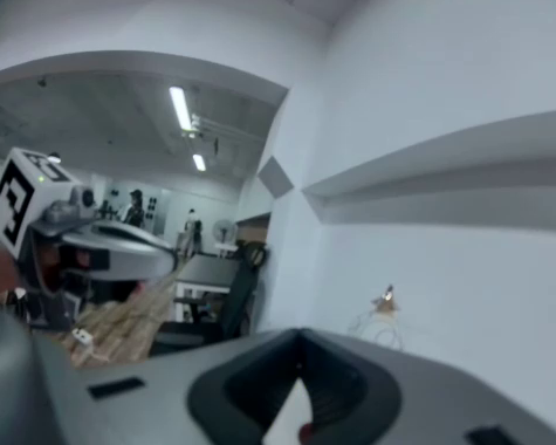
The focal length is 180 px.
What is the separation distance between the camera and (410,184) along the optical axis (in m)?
0.453

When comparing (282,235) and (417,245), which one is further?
(282,235)

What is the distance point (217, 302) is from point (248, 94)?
275.5 cm

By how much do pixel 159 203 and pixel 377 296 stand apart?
7.695 meters

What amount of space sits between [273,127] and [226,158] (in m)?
4.647

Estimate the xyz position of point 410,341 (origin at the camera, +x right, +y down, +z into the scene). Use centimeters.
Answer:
(34.9, 31.3, 32.4)

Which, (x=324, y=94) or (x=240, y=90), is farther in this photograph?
(x=240, y=90)

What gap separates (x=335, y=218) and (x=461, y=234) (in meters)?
0.558

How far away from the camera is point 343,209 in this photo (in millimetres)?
767

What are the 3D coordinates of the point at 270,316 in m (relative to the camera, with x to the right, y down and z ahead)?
(-0.045, 0.489, 0.838)

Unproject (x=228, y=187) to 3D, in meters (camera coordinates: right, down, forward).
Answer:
(-1.871, -1.323, 6.660)

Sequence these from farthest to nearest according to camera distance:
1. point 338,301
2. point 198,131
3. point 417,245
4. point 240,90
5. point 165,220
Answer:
1. point 165,220
2. point 198,131
3. point 240,90
4. point 338,301
5. point 417,245

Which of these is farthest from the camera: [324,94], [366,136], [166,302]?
[166,302]

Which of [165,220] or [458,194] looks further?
[165,220]

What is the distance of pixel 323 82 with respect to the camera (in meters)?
0.940

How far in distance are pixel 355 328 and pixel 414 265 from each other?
25.4cm

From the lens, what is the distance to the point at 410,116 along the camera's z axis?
0.316 metres

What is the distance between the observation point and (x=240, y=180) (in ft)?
22.214

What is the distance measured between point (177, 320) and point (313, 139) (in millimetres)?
1565

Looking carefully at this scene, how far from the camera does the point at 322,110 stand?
0.853 m

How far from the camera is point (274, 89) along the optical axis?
3.292 feet

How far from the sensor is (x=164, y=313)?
1.881 meters

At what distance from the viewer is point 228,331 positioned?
83.9 centimetres
